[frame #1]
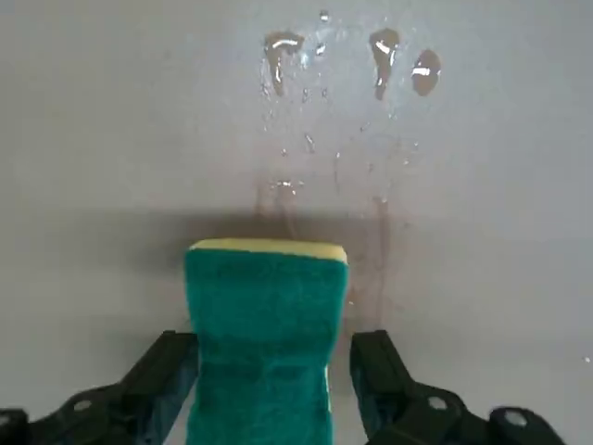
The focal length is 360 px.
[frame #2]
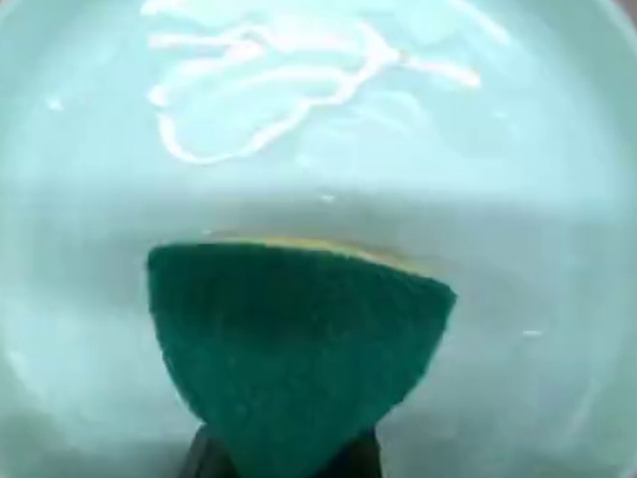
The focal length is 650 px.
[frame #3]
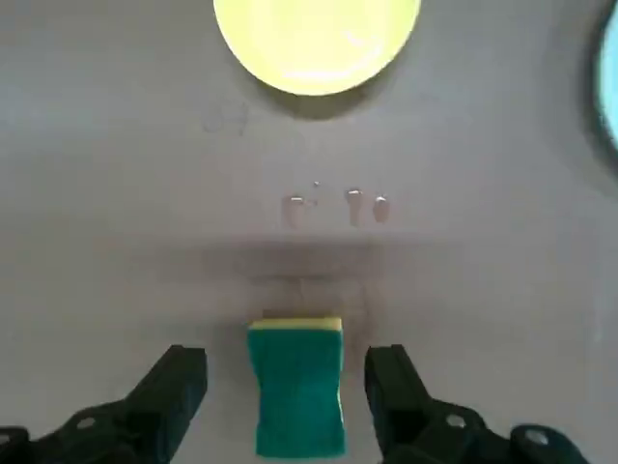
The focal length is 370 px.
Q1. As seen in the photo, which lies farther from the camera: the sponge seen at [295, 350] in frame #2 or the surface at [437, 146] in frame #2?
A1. surface at [437, 146] in frame #2

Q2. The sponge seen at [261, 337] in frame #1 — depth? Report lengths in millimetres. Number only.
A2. 150

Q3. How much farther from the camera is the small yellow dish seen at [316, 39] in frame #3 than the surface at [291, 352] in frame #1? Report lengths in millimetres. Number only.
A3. 100

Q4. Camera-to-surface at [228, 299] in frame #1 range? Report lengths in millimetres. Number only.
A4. 147

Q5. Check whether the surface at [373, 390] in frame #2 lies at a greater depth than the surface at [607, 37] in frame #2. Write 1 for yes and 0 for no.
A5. 0

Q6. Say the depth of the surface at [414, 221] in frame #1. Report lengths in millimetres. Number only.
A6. 172

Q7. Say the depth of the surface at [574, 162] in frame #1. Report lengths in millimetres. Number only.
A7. 166

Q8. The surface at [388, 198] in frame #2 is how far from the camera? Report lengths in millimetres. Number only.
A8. 162

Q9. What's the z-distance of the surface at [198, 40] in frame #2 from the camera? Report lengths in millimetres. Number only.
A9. 158

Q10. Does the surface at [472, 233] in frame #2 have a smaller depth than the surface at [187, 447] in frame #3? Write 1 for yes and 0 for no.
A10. 1

